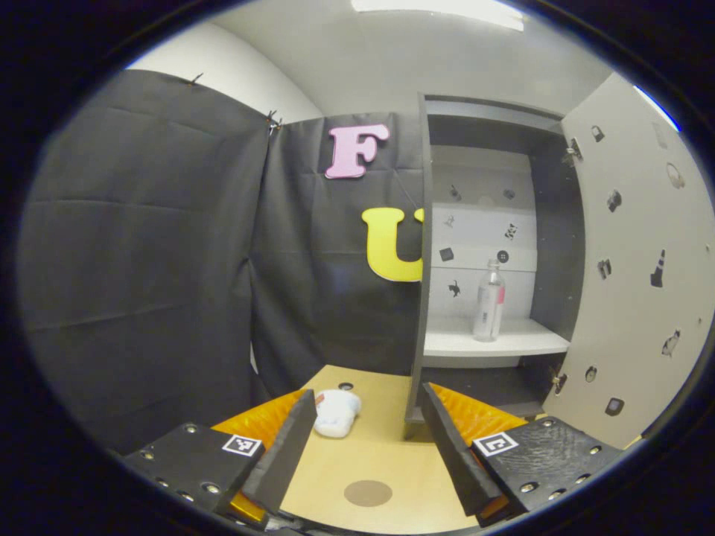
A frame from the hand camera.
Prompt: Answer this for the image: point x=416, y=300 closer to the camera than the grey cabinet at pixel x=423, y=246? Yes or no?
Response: No

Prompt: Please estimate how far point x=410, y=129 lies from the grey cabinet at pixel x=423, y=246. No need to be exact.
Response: Roughly 0.89 meters.

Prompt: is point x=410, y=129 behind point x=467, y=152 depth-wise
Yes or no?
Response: Yes

